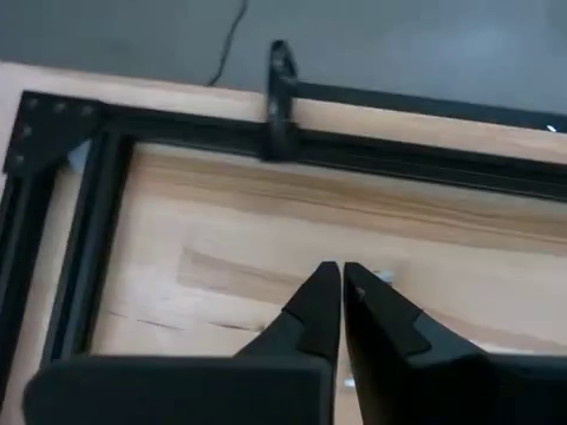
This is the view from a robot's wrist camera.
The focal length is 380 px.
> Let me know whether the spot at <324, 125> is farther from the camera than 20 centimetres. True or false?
True.
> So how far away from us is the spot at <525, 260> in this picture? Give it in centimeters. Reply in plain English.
About 22.7 centimetres from the camera.
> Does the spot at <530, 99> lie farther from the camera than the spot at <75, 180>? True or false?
True.
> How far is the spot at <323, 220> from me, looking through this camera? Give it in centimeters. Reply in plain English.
About 25.0 centimetres from the camera.
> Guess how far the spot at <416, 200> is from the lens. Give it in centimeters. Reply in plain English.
Its depth is about 24.2 centimetres.
